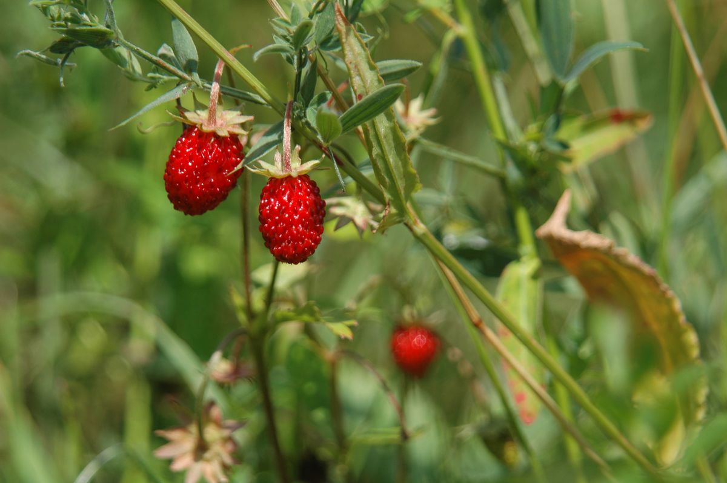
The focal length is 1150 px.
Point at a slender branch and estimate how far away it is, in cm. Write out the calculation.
Position in the image: (528, 342)
Edge pixels: (411, 222), (655, 475)
Apparent size = √((655 − 411)² + (475 − 222)²) = 351 px
Actual size ≈ 5.4 cm
Depth = focal length × actual size / apparent size = 1150 × 5.4 / 351 = 17.7 cm
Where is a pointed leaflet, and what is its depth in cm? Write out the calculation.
Position in the image: (640, 308)
Edge pixels: (562, 197), (701, 415)
Apparent size = √((701 − 562)² + (415 − 197)²) = 259 px
Actual size ≈ 4.4 cm
Depth = focal length × actual size / apparent size = 1150 × 4.4 / 259 = 19.5 cm
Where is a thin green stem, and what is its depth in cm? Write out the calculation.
Position in the image: (672, 149)
Edge pixels: (663, 276), (676, 28)
Apparent size = √((676 − 663)² + (276 − 28)²) = 248 px
Actual size ≈ 4.5 cm
Depth = focal length × actual size / apparent size = 1150 × 4.5 / 248 = 20.9 cm
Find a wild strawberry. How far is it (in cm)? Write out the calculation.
Position in the image: (291, 204)
Edge pixels: (289, 105), (294, 262)
Apparent size = √((294 − 289)² + (262 − 105)²) = 157 px
Actual size ≈ 2.3 cm
Depth = focal length × actual size / apparent size = 1150 × 2.3 / 157 = 16.8 cm
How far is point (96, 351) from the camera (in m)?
0.280
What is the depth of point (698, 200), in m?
0.239
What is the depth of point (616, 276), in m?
0.196
